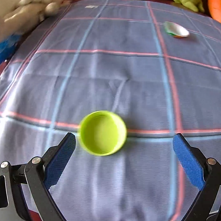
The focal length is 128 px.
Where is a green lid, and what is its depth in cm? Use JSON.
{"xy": [103, 133], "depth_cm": 15.3}
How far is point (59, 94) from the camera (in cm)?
17.6
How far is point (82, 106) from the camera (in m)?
0.170
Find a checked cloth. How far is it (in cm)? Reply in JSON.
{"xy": [127, 69], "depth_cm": 20.9}
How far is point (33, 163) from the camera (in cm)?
5.9
